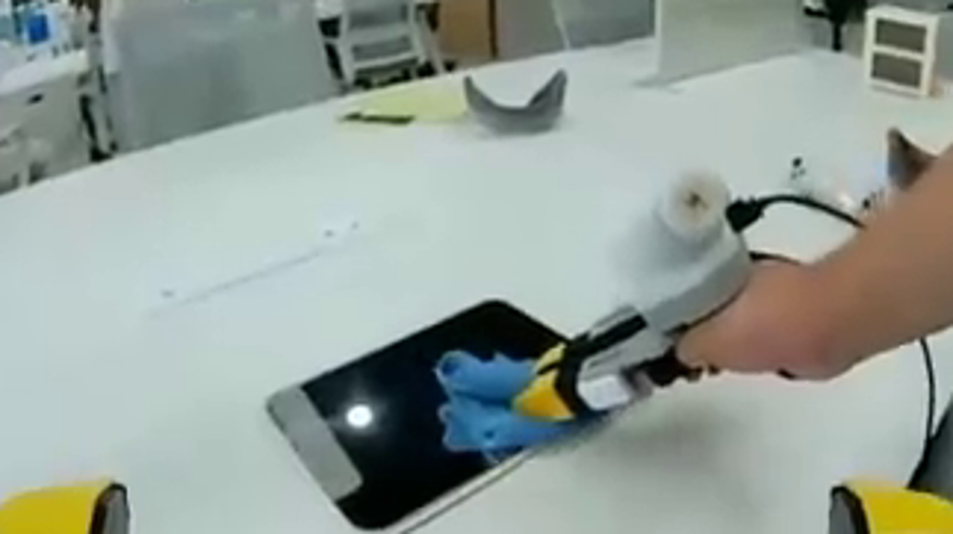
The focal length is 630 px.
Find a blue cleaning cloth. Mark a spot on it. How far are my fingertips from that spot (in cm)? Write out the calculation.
Where the fingertips would meet: at (453, 461), depth: about 12.4 cm
Blue cleaning cloth: at (476, 417), depth: about 41.5 cm
Ahead = object depth - fingertip depth = 41.5 - 12.4 = 29.1 cm
Right of the fingertips: about 1.0 cm
Down from the fingertips: about 8.5 cm
Total distance = sqrt(ahead^2 + right^2 + down^2) = sqrt(29.1^2 + 1.0^2 + 8.5^2) = 30.3 cm
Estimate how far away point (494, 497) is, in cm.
36.8
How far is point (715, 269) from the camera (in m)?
0.31
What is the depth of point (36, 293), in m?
0.61
